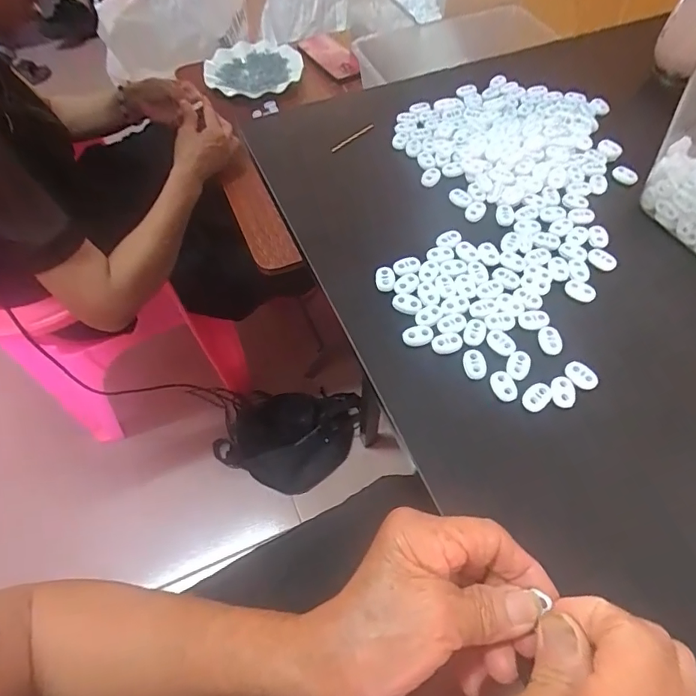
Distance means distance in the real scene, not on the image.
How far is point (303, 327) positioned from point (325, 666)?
83.6cm

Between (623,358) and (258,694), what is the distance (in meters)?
0.31

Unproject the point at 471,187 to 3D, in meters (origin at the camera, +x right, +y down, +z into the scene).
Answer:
(0.111, -0.144, 0.430)

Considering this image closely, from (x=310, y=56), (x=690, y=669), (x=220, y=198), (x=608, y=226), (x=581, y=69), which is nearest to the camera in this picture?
(x=690, y=669)

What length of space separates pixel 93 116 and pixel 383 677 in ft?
3.23

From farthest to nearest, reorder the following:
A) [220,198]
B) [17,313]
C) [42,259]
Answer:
[220,198]
[17,313]
[42,259]

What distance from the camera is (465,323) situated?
0.36 meters

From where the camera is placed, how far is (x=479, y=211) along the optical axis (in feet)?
1.39

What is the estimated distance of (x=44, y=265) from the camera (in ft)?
2.00

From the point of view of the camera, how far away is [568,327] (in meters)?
0.36

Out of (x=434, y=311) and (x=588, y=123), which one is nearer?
(x=434, y=311)

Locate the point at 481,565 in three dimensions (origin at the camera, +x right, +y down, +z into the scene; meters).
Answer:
(0.063, 0.103, 0.226)

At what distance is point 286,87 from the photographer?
0.95m

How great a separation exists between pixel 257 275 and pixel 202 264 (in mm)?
106

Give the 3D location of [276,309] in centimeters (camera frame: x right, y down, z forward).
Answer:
(-14.2, -7.7, 94.8)

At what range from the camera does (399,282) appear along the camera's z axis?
1.231 feet

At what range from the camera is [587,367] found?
337 mm

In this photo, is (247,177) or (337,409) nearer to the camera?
(247,177)

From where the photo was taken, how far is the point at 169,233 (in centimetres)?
67.6

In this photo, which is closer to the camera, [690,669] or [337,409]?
[690,669]

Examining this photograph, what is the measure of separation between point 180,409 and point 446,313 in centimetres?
89.2

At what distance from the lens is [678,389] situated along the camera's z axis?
331 mm

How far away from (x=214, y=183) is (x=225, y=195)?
23mm
